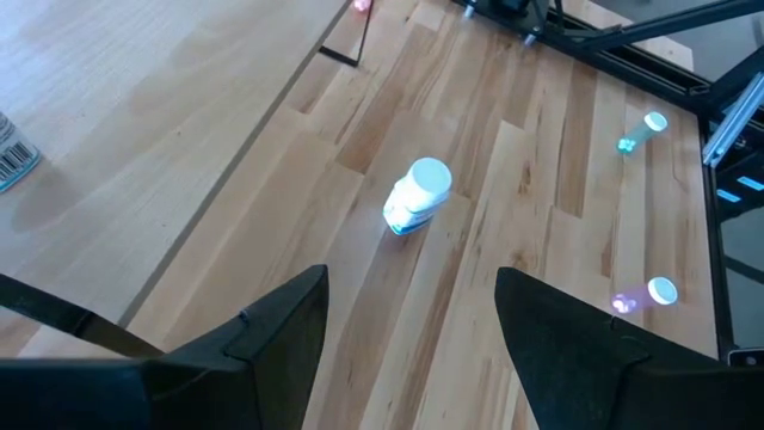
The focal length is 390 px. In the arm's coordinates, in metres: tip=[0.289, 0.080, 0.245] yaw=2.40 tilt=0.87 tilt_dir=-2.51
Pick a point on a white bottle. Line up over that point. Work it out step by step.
White bottle: at (418, 197)
Where the gripper would land: (332, 382)
Error right in the image: about 0.060 m
Error up in the image: about 0.146 m
Image right, in the arm's axes = (cos(yaw), sin(yaw)) = (cos(2.40), sin(2.40)) = (-0.737, 0.675)
Image up, in the arm's axes = (-sin(yaw), cos(yaw)) = (-0.675, -0.737)
Move = error right * image right + error up * image up = 0.060 * (-0.737, 0.675) + 0.146 * (-0.675, -0.737) = (-0.143, -0.067) m
Goal = tip + move = (0.289, 0.080) + (-0.143, -0.067) = (0.146, 0.013) m
Length of the move = sqrt((-0.143)^2 + (-0.067)^2) = 0.158 m
Already lined up (within 0.02 m)? 0.158 >= 0.02, so no
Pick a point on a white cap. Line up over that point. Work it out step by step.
White cap: at (661, 288)
Where the gripper would land: (332, 382)
Error right in the image: about 0.315 m
Error up in the image: about 0.084 m
Image right, in the arm's axes = (cos(yaw), sin(yaw)) = (cos(2.40), sin(2.40)) = (-0.737, 0.675)
Image up, in the arm's axes = (-sin(yaw), cos(yaw)) = (-0.675, -0.737)
Move = error right * image right + error up * image up = 0.315 * (-0.737, 0.675) + 0.084 * (-0.675, -0.737) = (-0.289, 0.151) m
Goal = tip + move = (0.289, 0.080) + (-0.289, 0.151) = (0.000, 0.231) m
Length of the move = sqrt((-0.289)^2 + 0.151^2) = 0.326 m
Already lined up (within 0.02 m)? 0.326 >= 0.02, so no
